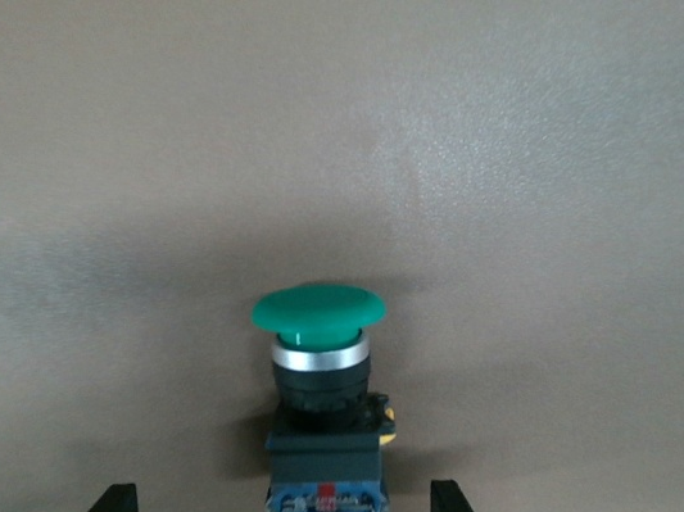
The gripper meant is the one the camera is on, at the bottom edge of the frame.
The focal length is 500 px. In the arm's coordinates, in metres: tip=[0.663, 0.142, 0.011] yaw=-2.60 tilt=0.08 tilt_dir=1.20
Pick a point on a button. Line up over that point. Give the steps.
Button: at (318, 424)
Going straight down, the gripper lands at: (284, 490)
Gap right in the image ≈ 0.013 m
Gap up in the image ≈ 0.029 m
Image right, in the arm's axes = (cos(yaw), sin(yaw)) = (cos(-2.60), sin(-2.60)) = (-0.857, -0.516)
Image up, in the arm's axes = (-sin(yaw), cos(yaw)) = (0.516, -0.857)
Move = gap right · image right + gap up · image up = 0.013 · (-0.857, -0.516) + 0.029 · (0.516, -0.857) = (0.004, -0.032) m
Target = tip + move = (0.663, 0.142) + (0.004, -0.032) = (0.667, 0.110) m
Length of the move = √(0.004² + (-0.032)²) = 0.032 m
Lined up before the move (within 0.02 m)? 0.032 ≥ 0.02, so no
